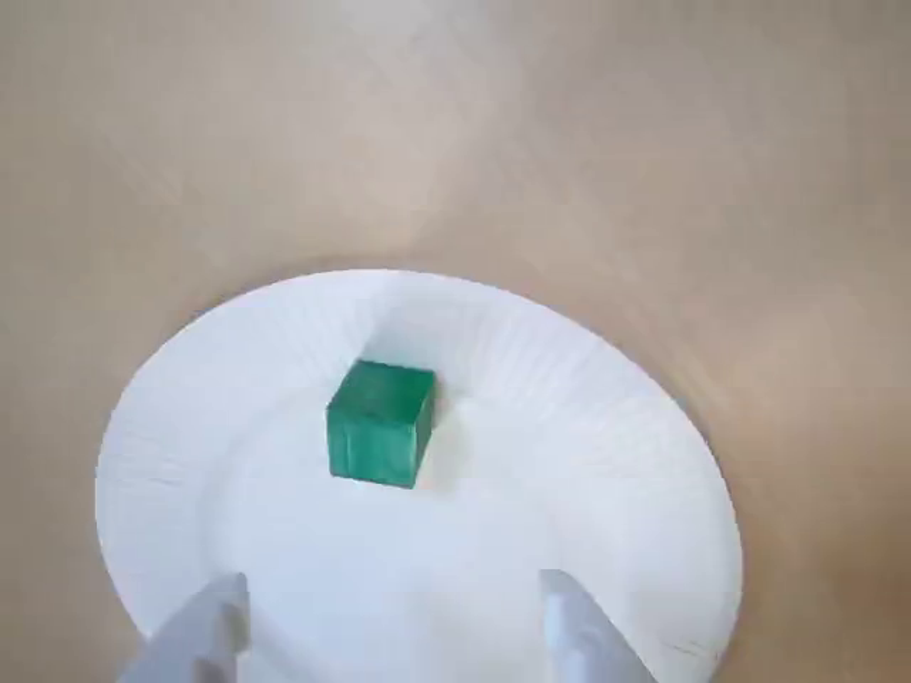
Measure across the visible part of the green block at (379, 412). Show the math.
True size ≈ 3.0 cm
Endpoints: (368, 480), (387, 365)
Size in pixels = sqrt((387 - 368)^2 + (480 - 365)^2) = 117 px
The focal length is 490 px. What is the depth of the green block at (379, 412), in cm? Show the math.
Depth = focal length * true size / size in pixels = 490 * 3.0 / 117 = 12.6 cm
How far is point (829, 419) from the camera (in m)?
0.133
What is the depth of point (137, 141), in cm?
12.0
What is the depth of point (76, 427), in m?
0.156
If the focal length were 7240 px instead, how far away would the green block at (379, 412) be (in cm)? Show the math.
Depth = focal length * true size / size in pixels = 7240 * 3.0 / 117 = 185.6 cm
